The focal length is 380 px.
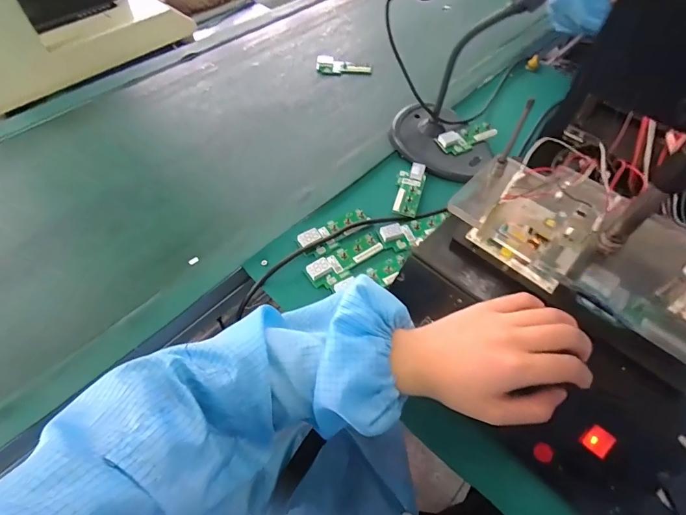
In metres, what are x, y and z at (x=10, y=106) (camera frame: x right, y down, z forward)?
(-0.599, -0.272, 0.689)

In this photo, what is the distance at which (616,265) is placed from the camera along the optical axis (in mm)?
335

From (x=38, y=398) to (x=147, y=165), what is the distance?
295mm

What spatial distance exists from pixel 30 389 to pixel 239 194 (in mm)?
301

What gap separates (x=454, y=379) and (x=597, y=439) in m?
0.135

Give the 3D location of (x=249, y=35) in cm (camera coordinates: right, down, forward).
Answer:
(-19.0, -45.2, 78.1)

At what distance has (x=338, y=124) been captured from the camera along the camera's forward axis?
60.5 centimetres

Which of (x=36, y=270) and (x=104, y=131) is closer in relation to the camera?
(x=36, y=270)

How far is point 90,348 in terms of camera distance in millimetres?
396

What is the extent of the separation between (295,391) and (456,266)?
186 millimetres

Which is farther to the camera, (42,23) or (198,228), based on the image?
(42,23)

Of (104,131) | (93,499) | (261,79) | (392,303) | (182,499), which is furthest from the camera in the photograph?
(261,79)

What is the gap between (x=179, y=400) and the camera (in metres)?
0.289

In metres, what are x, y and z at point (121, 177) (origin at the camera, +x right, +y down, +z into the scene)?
(-0.291, -0.105, 0.503)

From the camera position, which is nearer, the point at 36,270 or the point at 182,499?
the point at 182,499

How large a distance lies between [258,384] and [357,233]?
243mm

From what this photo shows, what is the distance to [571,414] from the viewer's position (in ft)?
1.072

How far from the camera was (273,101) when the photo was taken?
650mm

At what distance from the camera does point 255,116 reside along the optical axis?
0.612m

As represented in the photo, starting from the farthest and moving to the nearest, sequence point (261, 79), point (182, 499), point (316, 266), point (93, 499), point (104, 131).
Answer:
point (261, 79), point (104, 131), point (316, 266), point (182, 499), point (93, 499)

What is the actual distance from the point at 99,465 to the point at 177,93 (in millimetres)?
589

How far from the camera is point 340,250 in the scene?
46.8 cm

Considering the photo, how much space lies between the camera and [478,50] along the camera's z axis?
0.725m
